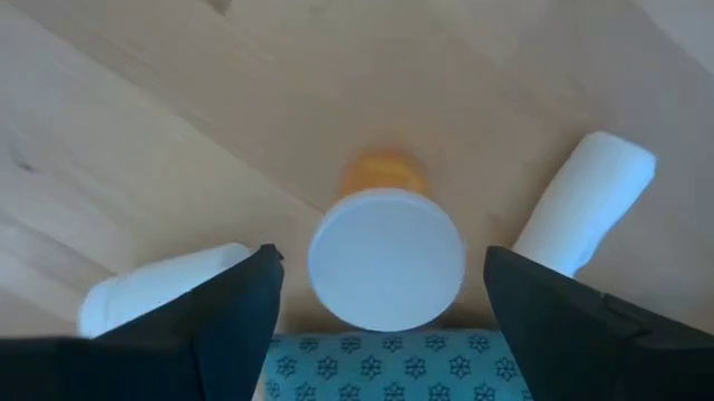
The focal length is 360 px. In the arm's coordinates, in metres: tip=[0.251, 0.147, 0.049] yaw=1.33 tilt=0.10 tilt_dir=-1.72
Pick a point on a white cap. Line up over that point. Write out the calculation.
White cap: pixel (386, 260)
Where the gripper would land: (391, 262)
Error right in the image: about -0.001 m
Error up in the image: about 0.006 m
Image right, in the arm's axes = (cos(yaw), sin(yaw)) = (cos(1.33), sin(1.33)) = (0.238, 0.971)
Image up, in the arm's axes = (-sin(yaw), cos(yaw)) = (-0.971, 0.238)
Move = error right * image right + error up * image up = -0.001 * (0.238, 0.971) + 0.006 * (-0.971, 0.238) = (-0.006, 0.000) m
Goal = tip + move = (0.251, 0.147) + (-0.006, 0.000) = (0.245, 0.147) m
Length of the move = sqrt((-0.006)^2 + 0.000^2) = 0.006 m
Already lined up (within 0.02 m)? 0.006 < 0.02, so yes
